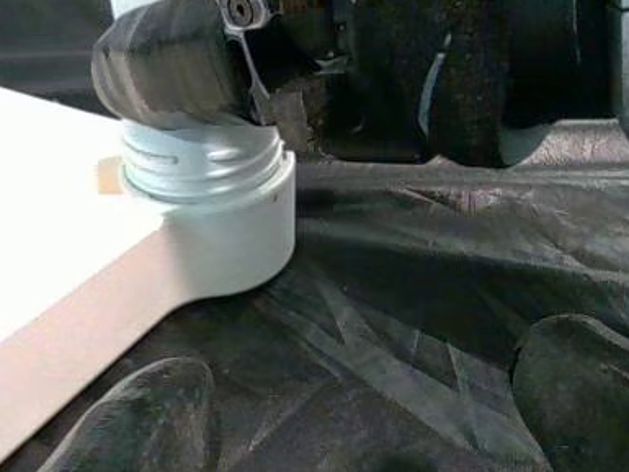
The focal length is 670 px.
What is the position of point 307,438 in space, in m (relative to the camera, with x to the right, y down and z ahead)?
(-0.001, 0.045, 0.145)

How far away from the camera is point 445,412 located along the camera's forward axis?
148mm

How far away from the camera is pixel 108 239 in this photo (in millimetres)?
165

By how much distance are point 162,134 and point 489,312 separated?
9.6 centimetres

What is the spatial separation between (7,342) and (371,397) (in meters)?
0.080

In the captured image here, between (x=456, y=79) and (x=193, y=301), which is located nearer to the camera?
(x=456, y=79)

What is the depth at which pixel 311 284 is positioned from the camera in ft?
0.627

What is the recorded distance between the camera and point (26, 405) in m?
0.143

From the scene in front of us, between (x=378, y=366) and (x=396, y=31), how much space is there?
0.085 m

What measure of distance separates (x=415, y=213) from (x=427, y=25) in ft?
0.394

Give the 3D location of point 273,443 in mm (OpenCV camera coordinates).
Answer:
(-9, 46, 144)

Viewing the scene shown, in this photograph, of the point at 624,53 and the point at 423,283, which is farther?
the point at 423,283

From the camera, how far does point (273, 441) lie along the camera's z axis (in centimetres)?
14.5

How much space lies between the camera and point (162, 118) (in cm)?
15.8

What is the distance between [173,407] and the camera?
3.14 inches

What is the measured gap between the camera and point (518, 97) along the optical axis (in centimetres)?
10.2

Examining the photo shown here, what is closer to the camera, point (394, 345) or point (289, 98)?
point (289, 98)

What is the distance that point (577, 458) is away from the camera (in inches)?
3.25

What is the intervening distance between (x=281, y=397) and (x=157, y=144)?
0.069 metres

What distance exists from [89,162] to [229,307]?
6.0 centimetres

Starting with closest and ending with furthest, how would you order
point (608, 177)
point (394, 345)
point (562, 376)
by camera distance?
point (562, 376), point (394, 345), point (608, 177)

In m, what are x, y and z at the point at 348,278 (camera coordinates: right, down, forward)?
(0.010, 0.013, 0.193)

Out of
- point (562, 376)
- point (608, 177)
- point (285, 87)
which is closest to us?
point (562, 376)
